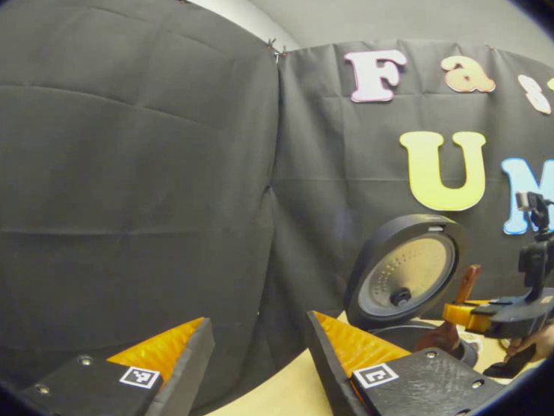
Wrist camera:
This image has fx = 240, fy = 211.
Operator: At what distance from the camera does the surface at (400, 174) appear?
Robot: 0.788 m
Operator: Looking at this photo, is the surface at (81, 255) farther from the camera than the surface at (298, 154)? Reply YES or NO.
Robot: NO
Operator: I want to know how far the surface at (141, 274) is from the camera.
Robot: 0.556 m
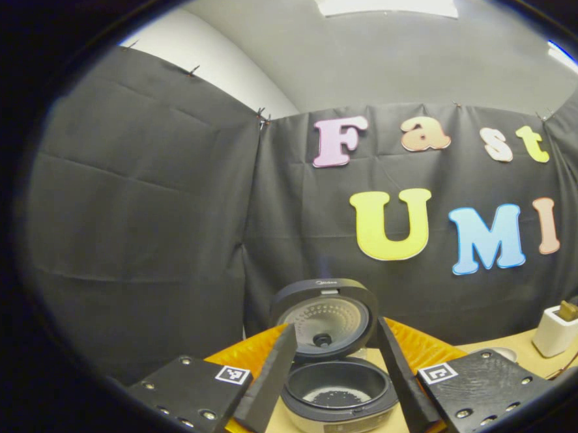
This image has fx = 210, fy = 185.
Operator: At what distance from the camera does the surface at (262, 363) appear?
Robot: 0.091 m
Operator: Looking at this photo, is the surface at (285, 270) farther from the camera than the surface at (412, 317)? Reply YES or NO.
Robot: YES
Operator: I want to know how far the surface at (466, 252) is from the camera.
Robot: 0.595 m
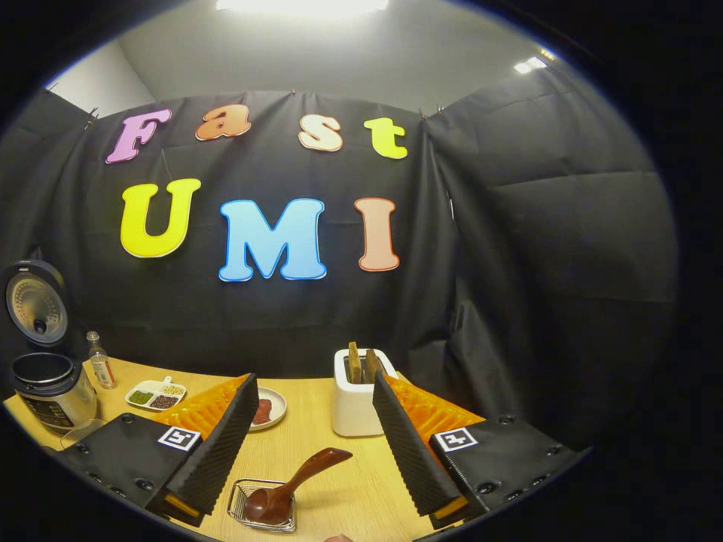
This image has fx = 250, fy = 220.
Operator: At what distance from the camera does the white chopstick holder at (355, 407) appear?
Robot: 0.371 m
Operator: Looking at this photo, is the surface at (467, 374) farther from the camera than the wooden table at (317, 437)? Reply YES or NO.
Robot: YES
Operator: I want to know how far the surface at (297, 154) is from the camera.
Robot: 0.813 m
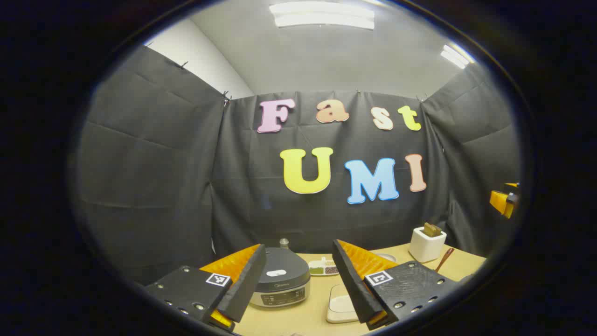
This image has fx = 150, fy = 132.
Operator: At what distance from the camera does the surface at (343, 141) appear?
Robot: 0.993 m
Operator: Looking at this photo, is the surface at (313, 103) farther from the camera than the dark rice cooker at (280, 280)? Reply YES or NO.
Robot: YES
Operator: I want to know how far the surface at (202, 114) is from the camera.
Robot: 0.925 m
